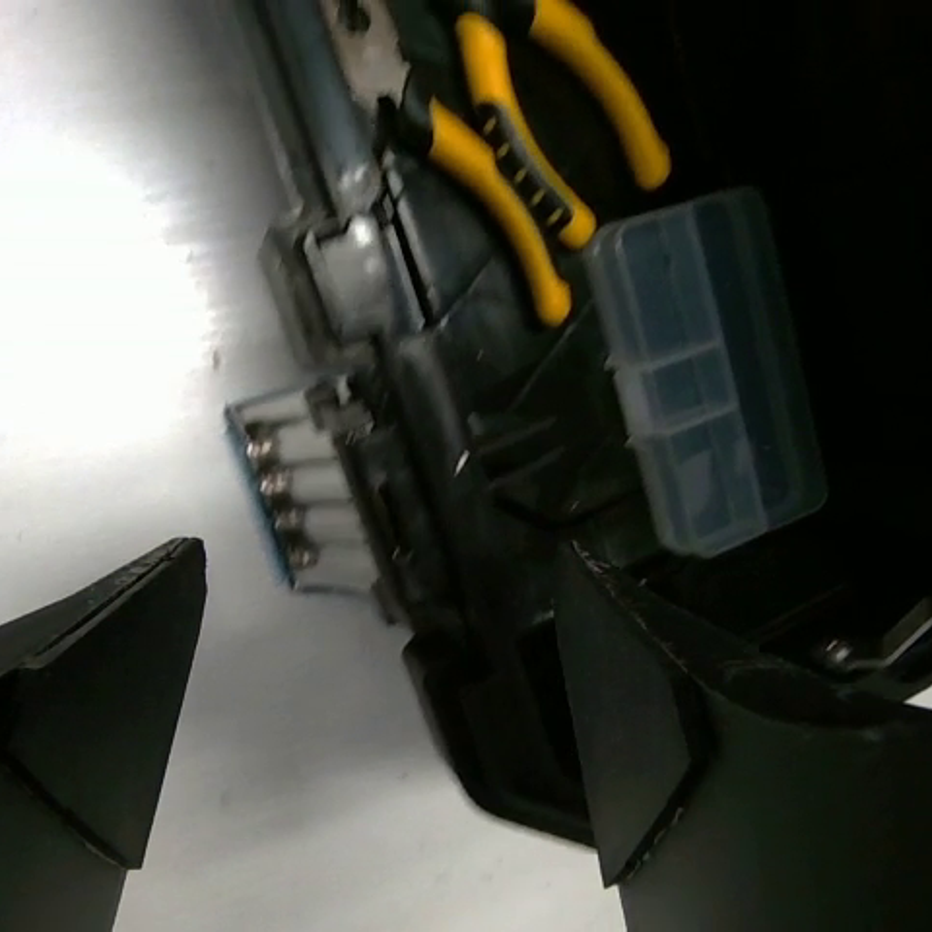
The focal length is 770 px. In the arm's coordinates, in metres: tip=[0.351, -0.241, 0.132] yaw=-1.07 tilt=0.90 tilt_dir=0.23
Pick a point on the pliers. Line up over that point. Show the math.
Pliers: at (501, 164)
Going straight down, the gripper lands at: (292, 517)
Error right in the image: about 0.069 m
Error up in the image: about 0.115 m
Image right, in the arm's axes = (cos(yaw), sin(yaw)) = (cos(-1.07), sin(-1.07)) = (0.480, -0.877)
Image up, in the arm's axes = (-sin(yaw), cos(yaw)) = (0.877, 0.480)
Move = error right * image right + error up * image up = 0.069 * (0.480, -0.877) + 0.115 * (0.877, 0.480) = (0.134, -0.005) m
Goal = tip + move = (0.351, -0.241) + (0.134, -0.005) = (0.485, -0.246) m
Distance to move = sqrt(0.134^2 + (-0.005)^2) = 0.134 m
Lined up already (within 0.02 m)? 0.134 >= 0.02, so no
